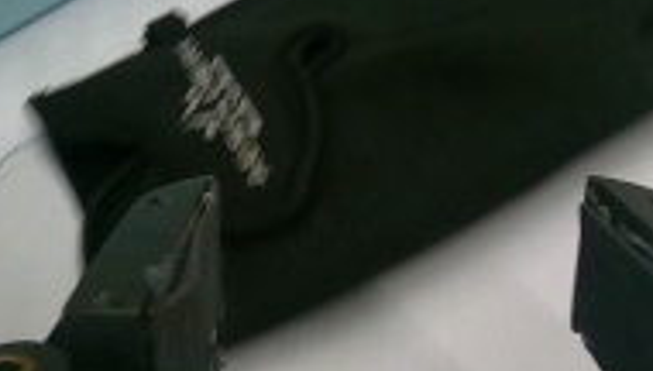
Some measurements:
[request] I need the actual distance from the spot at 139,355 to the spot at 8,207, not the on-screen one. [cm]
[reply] 13.7 centimeters.
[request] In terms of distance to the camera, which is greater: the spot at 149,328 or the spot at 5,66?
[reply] The spot at 5,66.
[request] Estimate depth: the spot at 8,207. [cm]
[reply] 19.2 centimeters.
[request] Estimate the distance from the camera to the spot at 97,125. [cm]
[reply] 17.9 centimeters.
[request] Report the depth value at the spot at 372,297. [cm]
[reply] 16.9 centimeters.
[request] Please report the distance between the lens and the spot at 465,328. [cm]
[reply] 16.3 centimeters.
